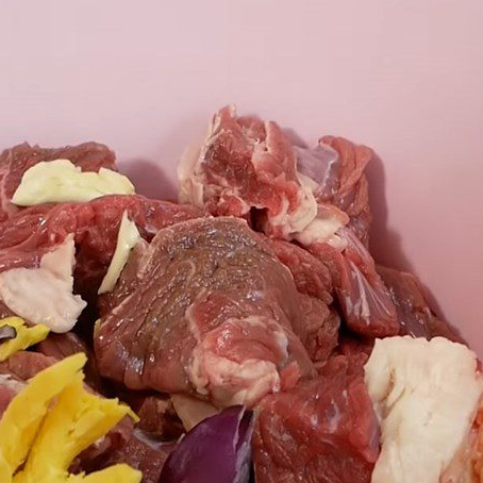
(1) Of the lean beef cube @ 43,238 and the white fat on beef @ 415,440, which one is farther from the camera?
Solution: lean beef cube
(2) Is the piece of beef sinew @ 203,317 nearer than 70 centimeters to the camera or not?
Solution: yes
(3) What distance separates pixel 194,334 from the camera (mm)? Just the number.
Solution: 326
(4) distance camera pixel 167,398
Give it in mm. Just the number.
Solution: 334
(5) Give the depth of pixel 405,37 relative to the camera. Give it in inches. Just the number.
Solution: 14.3
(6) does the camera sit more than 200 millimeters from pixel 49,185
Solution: yes
